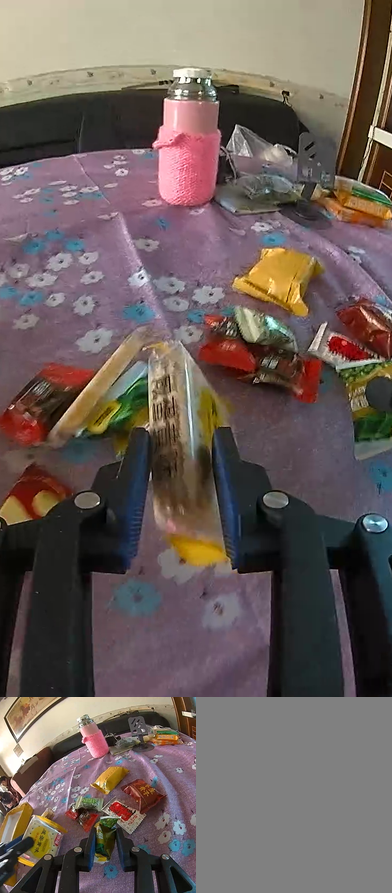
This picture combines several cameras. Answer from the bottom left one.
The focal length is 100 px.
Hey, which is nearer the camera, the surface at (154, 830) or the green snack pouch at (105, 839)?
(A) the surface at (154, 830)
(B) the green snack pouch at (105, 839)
B
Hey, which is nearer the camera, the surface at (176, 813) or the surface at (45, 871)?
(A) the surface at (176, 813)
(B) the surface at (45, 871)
B
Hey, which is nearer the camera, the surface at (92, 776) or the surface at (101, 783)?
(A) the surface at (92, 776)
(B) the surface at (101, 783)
B
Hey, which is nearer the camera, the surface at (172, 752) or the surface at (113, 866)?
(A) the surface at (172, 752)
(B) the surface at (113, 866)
B
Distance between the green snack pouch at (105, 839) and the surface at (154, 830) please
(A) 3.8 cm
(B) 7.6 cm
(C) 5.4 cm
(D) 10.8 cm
B
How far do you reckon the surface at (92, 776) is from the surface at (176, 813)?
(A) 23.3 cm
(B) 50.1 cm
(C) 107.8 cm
A
